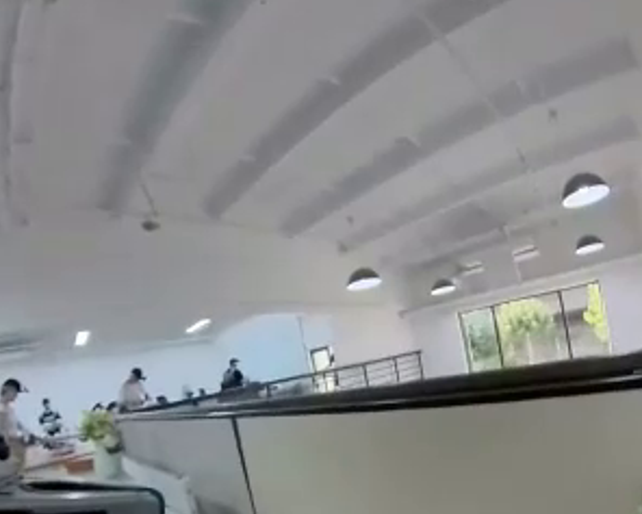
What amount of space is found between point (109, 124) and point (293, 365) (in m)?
3.824

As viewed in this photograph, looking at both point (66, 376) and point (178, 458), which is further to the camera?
point (66, 376)

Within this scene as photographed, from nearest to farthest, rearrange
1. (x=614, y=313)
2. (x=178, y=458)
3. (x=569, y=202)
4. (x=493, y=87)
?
(x=178, y=458) → (x=569, y=202) → (x=493, y=87) → (x=614, y=313)

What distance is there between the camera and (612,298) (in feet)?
13.013

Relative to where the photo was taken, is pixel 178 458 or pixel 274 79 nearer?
pixel 178 458

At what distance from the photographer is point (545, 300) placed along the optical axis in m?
4.493

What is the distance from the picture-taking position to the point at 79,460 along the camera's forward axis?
133.6 centimetres

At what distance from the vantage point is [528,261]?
496.7cm

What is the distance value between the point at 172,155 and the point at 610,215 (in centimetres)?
588.2

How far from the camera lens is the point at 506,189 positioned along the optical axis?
4.580 metres

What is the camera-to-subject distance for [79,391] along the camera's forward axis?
3.903 metres

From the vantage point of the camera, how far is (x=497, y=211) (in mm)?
5040

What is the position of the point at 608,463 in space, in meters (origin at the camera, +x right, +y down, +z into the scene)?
(0.348, 0.211, 0.255)

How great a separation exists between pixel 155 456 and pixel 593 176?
4.144 m

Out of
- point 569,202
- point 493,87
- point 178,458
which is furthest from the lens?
point 493,87

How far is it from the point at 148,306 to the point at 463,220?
5.008 m

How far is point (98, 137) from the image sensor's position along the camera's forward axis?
283.8cm

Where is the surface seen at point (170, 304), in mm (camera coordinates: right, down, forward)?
(-2197, 597, 4532)

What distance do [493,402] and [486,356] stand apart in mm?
4954

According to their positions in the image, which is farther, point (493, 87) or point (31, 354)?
point (31, 354)

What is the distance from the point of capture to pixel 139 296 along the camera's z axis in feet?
14.249

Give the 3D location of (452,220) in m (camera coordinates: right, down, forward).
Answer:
(2.080, -0.662, 5.247)

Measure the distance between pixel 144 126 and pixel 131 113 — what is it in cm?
18.2
